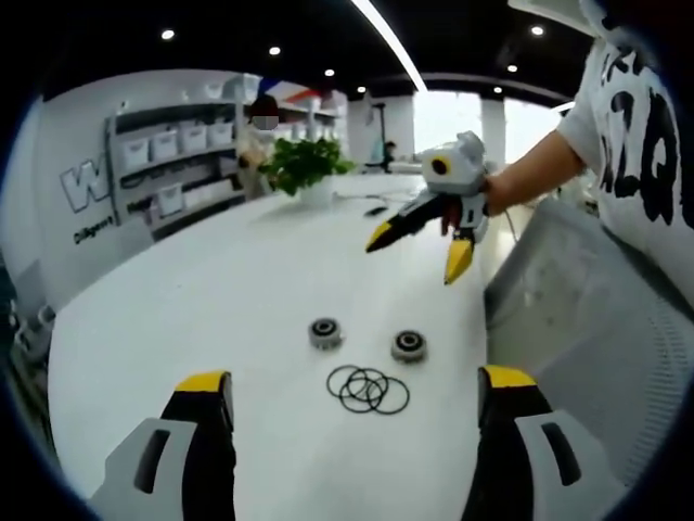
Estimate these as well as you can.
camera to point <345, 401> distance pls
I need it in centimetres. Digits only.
20.3
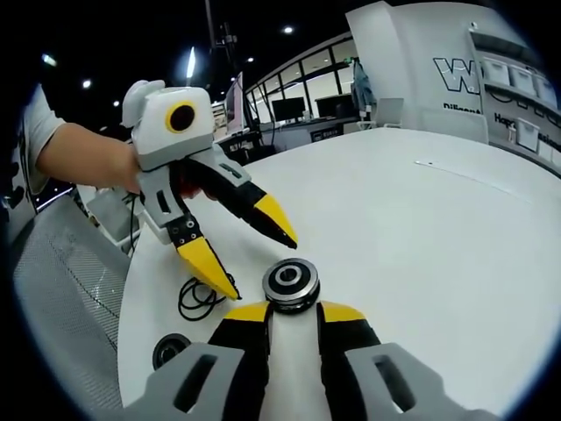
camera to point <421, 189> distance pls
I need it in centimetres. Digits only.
22.7
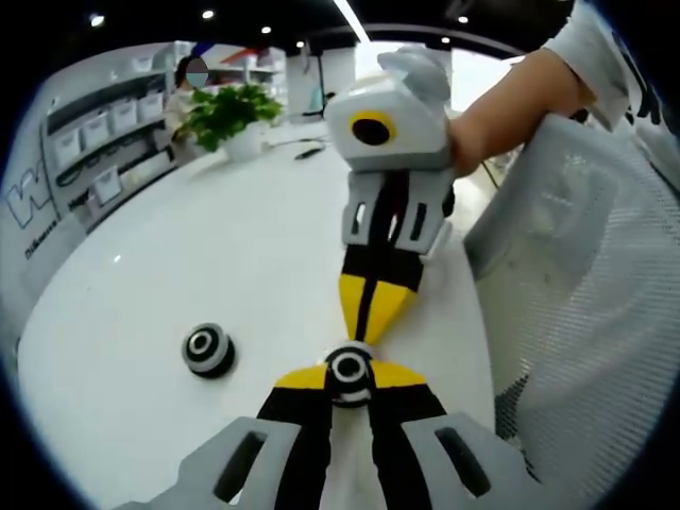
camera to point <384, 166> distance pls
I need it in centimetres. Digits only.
14.6
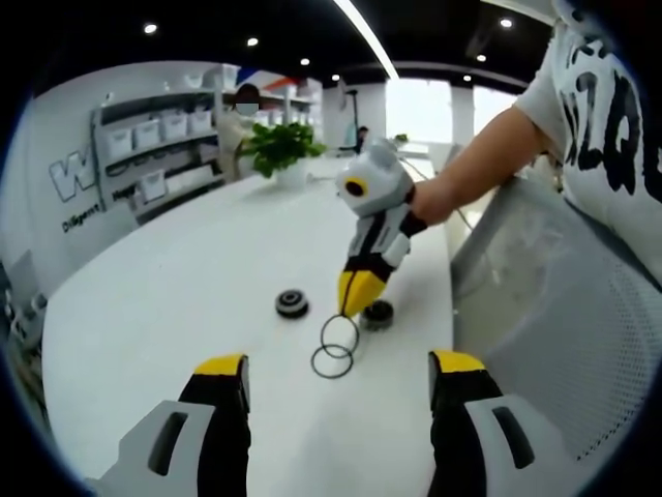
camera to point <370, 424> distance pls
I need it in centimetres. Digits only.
14.9
